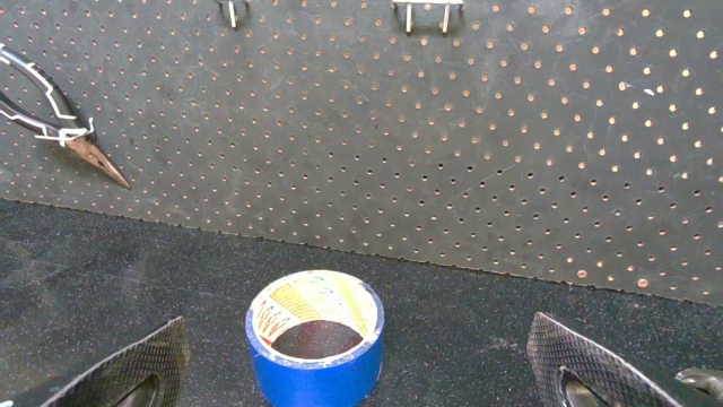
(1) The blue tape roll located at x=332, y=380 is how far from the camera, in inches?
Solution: 8.7in
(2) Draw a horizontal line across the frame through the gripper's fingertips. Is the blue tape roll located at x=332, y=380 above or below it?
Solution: Below
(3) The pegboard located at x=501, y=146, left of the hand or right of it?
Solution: Right
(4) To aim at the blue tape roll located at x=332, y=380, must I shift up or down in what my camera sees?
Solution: Down
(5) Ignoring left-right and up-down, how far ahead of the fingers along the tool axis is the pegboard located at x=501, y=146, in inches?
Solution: 9.1in
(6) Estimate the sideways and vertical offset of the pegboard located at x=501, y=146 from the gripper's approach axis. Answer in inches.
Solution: Right 4.6in / down 1.2in
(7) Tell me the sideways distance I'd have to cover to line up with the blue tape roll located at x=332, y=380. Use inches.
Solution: Left 0.7in
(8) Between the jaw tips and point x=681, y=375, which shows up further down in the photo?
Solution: Point x=681, y=375
